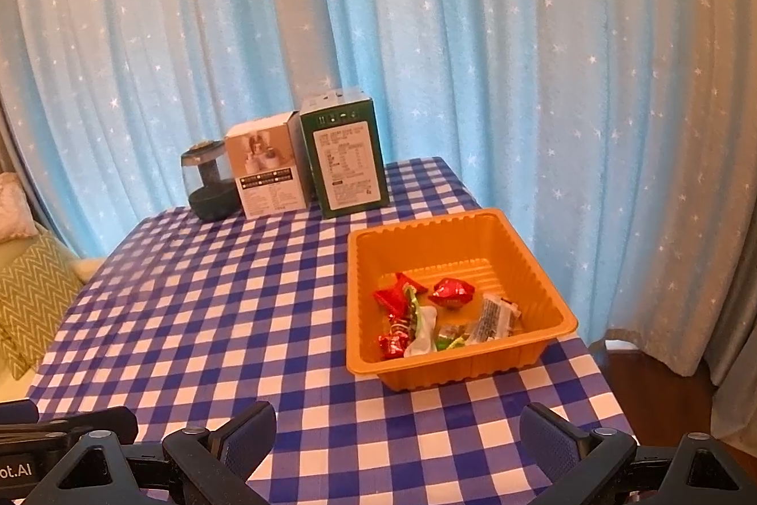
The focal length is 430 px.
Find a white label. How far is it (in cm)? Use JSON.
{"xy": [343, 148], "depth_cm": 70.4}
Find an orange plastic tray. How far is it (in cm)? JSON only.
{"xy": [477, 246], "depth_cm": 59.3}
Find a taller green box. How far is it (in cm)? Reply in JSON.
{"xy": [337, 120], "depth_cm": 67.2}
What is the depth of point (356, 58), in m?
0.929
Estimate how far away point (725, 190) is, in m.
0.876
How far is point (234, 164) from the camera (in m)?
0.776
